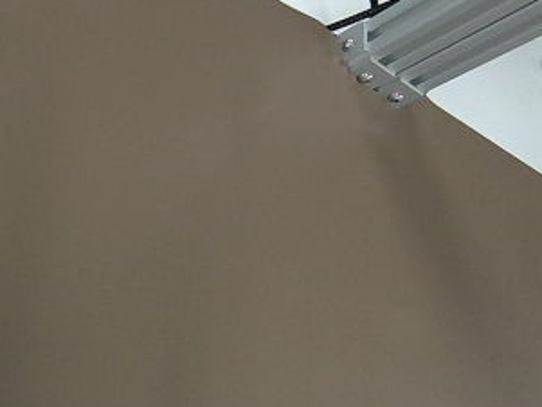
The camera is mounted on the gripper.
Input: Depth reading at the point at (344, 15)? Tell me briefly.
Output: About 740 millimetres.
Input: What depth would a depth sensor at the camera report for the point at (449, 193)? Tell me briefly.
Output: 620 millimetres, roughly.
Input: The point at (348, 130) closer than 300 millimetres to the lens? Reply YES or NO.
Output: NO
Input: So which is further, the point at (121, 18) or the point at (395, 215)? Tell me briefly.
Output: The point at (395, 215), I'd say.
